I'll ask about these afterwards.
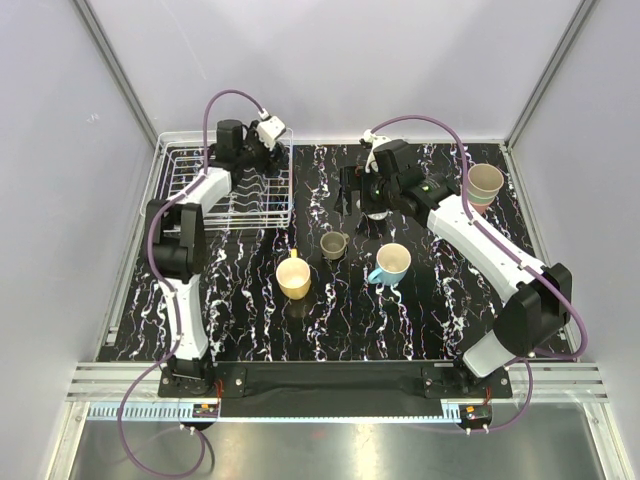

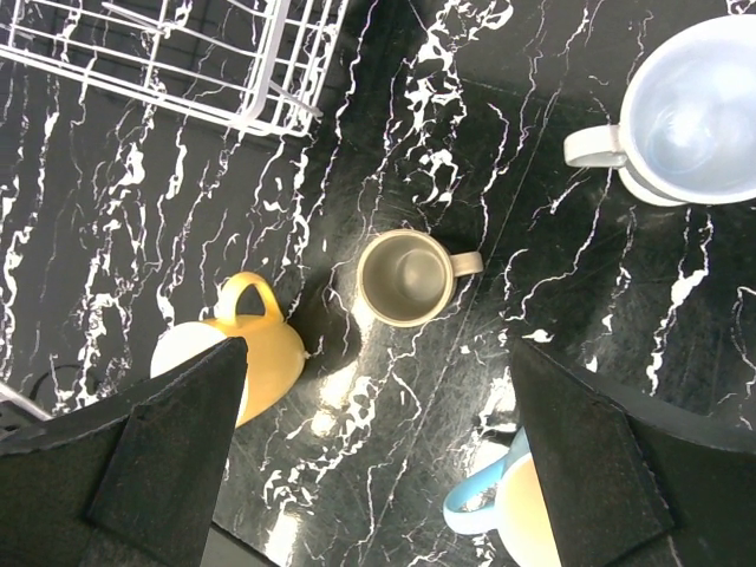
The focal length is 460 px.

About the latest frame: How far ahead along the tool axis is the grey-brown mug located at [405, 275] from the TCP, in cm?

approximately 16.3 cm

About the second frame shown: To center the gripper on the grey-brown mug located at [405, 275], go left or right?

right

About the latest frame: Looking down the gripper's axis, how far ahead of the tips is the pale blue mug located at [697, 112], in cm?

approximately 17.1 cm

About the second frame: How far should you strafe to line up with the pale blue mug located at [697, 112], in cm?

right: 18.8 cm

